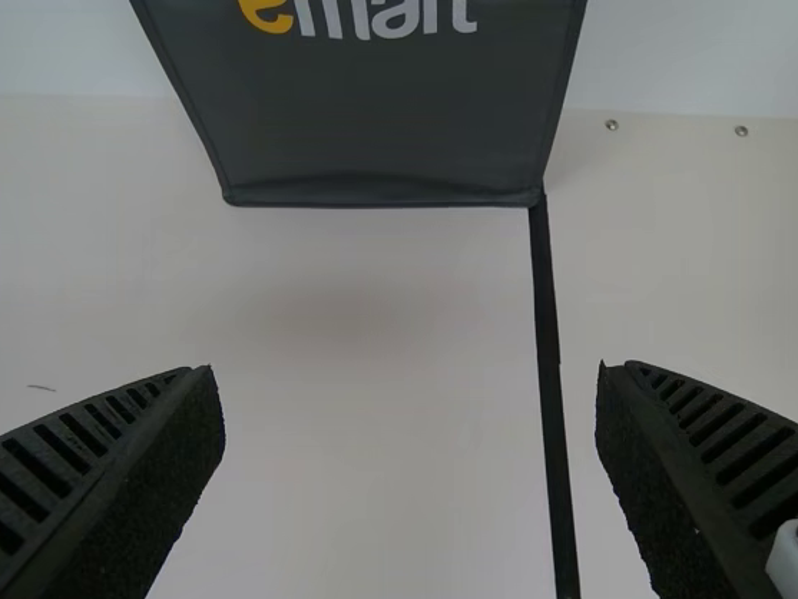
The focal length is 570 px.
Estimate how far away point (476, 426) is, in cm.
44.7
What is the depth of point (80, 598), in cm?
7.0
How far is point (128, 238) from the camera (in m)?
0.50
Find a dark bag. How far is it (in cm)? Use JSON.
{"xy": [360, 103], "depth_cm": 41.6}
